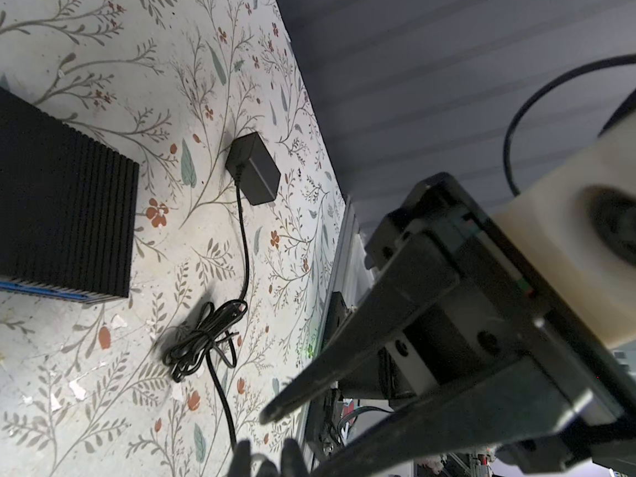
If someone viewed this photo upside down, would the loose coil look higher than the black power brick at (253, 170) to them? yes
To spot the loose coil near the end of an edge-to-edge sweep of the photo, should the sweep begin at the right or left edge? right
